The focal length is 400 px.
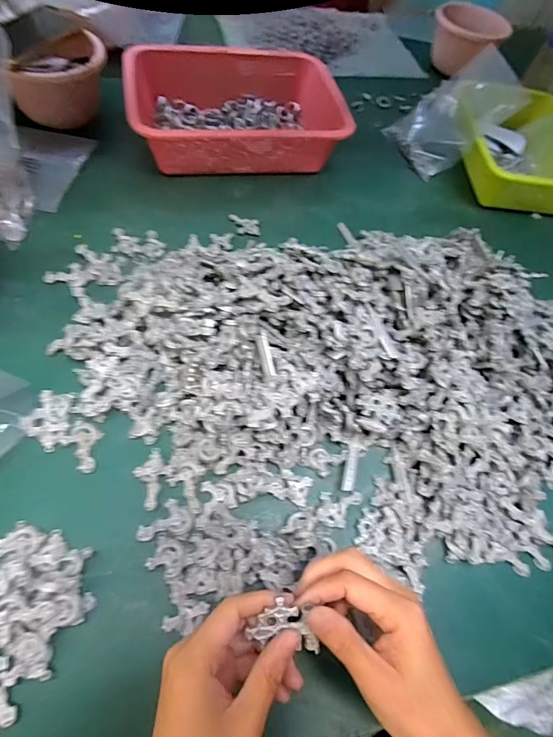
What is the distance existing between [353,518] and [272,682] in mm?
159

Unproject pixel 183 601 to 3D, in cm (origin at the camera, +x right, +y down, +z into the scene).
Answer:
(-7.2, 18.0, 31.2)

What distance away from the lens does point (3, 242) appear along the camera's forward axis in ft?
1.581

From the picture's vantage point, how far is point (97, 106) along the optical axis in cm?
58.7

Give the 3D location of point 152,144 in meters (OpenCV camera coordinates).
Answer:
(-0.167, -0.303, 0.548)

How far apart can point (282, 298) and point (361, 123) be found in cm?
52.1

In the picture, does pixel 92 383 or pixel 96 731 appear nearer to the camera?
pixel 96 731

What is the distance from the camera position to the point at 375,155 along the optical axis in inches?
26.75

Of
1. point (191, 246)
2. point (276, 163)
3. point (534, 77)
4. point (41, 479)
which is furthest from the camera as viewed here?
point (534, 77)

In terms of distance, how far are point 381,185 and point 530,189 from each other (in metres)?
0.238

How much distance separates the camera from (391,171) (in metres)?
0.669

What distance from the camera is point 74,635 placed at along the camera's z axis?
300mm

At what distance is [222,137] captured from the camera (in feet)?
2.009

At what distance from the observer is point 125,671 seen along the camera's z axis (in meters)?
0.297

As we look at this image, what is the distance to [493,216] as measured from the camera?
0.637 meters

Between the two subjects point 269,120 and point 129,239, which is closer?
point 129,239

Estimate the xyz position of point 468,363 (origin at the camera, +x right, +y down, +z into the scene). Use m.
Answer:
(0.188, -0.005, 0.395)

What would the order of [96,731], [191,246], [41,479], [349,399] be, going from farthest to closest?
1. [191,246]
2. [349,399]
3. [41,479]
4. [96,731]

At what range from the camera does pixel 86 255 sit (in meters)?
0.475

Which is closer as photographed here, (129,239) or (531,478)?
(531,478)

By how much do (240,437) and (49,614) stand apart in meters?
0.187

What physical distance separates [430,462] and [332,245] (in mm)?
313

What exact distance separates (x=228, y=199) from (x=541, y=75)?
0.673 meters
